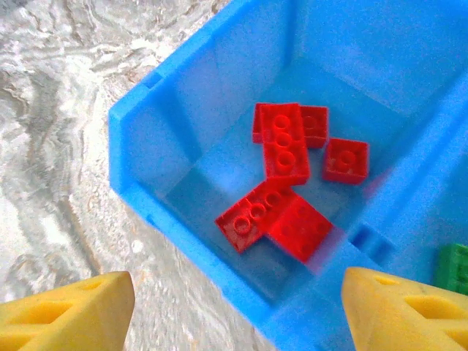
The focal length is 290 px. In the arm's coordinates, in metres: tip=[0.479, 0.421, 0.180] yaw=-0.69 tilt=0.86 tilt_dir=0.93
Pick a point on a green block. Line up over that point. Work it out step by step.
Green block: at (452, 262)
Going straight down, the gripper lands at: (246, 292)
Gap right in the image ≈ 0.148 m
Gap up in the image ≈ 0.017 m
Image right, in the arm's axes = (cos(yaw), sin(yaw)) = (cos(-0.69), sin(-0.69)) = (0.771, -0.637)
Image up, in the arm's axes = (-sin(yaw), cos(yaw)) = (0.637, 0.771)
Move = gap right × image right + gap up × image up = 0.148 × (0.771, -0.637) + 0.017 × (0.637, 0.771) = (0.125, -0.081) m
Target = tip + move = (0.479, 0.421) + (0.125, -0.081) = (0.604, 0.340) m
Distance to move = √(0.125² + (-0.081)²) = 0.149 m
Lined up to begin with (within 0.02 m)? 0.149 ≥ 0.02, so no
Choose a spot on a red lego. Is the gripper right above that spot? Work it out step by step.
Red lego: at (346, 156)
Going straight down, the gripper lands at: (246, 292)
Gap right in the image ≈ 0.087 m
Gap up in the image ≈ 0.104 m
Image right, in the arm's axes = (cos(yaw), sin(yaw)) = (cos(-0.69), sin(-0.69)) = (0.771, -0.637)
Image up, in the arm's axes = (-sin(yaw), cos(yaw)) = (0.637, 0.771)
Move = gap right × image right + gap up × image up = 0.087 × (0.771, -0.637) + 0.104 × (0.637, 0.771) = (0.133, 0.025) m
Target = tip + move = (0.479, 0.421) + (0.133, 0.025) = (0.612, 0.446) m
Distance to move = √(0.133² + 0.025²) = 0.135 m
Lined up (within 0.02 m)? 0.135 ≥ 0.02, so no
